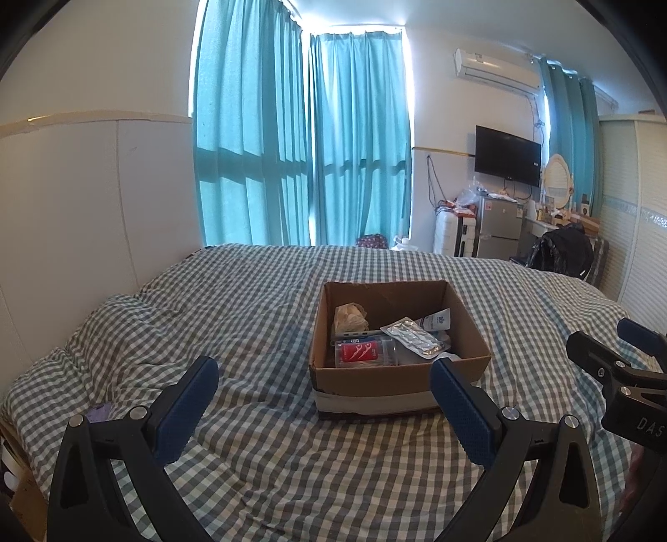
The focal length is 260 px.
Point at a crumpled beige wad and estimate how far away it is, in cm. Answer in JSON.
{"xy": [349, 316], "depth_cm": 40.5}
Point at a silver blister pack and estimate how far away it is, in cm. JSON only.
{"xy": [414, 337], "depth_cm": 35.3}
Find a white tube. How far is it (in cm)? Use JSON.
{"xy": [437, 320], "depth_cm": 37.0}
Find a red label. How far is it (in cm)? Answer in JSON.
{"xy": [360, 352], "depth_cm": 34.3}
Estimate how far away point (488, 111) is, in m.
1.543
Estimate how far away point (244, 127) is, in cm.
109.6
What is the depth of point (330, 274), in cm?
63.7
